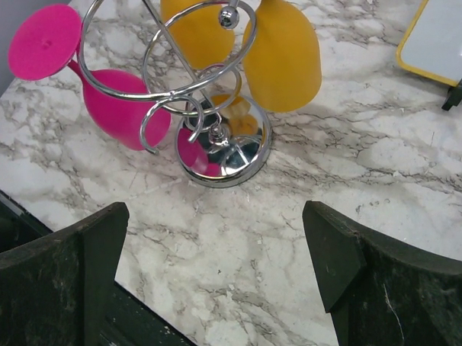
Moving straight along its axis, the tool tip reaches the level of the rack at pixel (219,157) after 8 inches.
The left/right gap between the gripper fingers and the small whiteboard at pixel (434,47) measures 10 inches to the right.
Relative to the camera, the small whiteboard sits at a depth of 14 inches.
